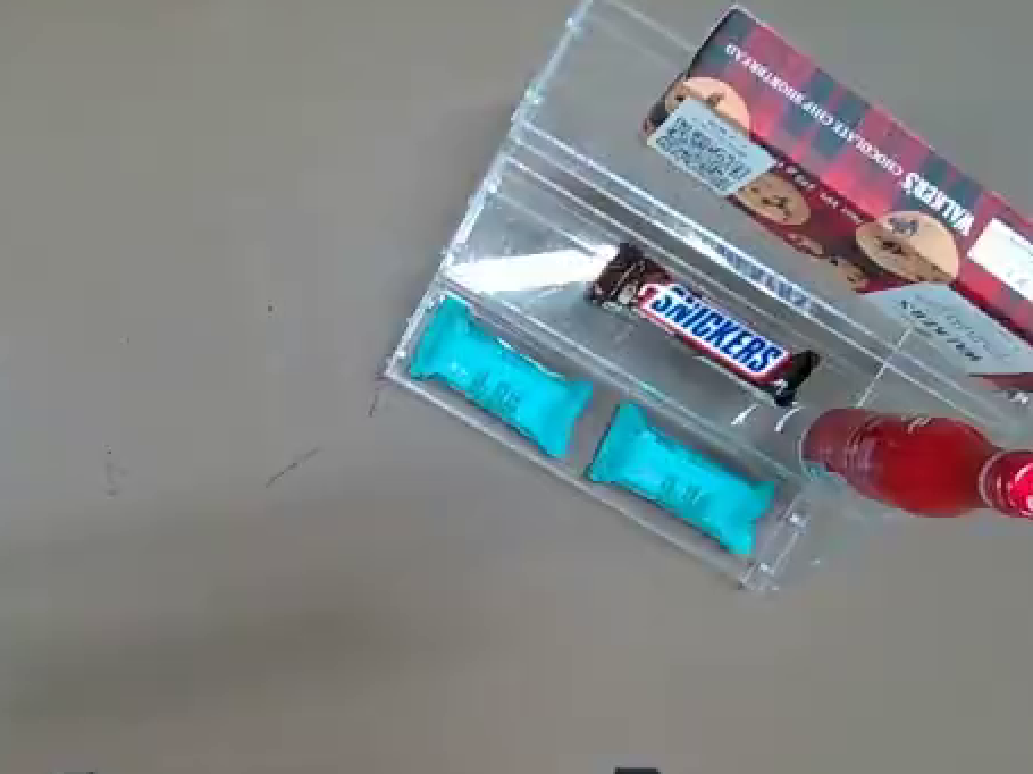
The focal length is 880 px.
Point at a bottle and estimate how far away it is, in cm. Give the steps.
Position in the image: (918, 464)
Edge pixels: (931, 516), (942, 419)
Size in the image = √((942 - 931)² + (516 - 419)²) = 98 px
Real size ≈ 4.8 cm
Depth = focal length × real size / size in the image = 880 × 4.8 / 98 = 43.1 cm
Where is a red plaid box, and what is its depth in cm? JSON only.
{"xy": [757, 121], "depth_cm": 37.9}
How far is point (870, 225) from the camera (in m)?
0.39
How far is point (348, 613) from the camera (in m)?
0.65
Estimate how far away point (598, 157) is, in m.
0.56
